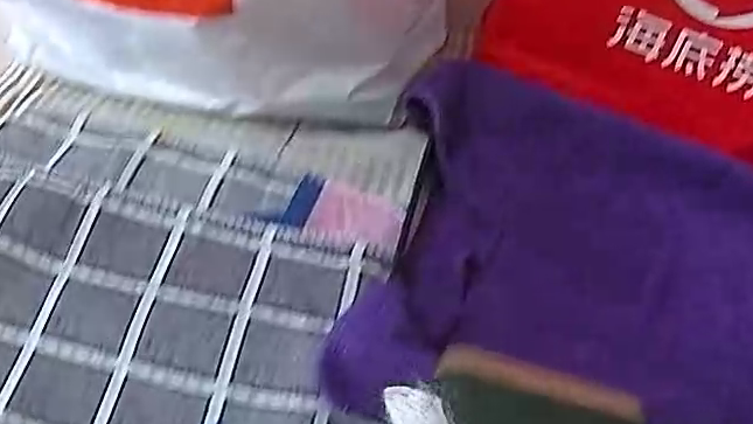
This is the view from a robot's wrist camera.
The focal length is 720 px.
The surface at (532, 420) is 6 centimetres above the tabletop.
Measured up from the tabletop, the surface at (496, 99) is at 3 centimetres.
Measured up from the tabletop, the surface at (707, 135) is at 4 centimetres.
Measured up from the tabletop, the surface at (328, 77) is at 4 centimetres.
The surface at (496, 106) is 2 centimetres above the tabletop.
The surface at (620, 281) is 0 centimetres above the tabletop.
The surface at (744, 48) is 11 centimetres above the tabletop.
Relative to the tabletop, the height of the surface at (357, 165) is 0 centimetres.
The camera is 26 centimetres above the tabletop.
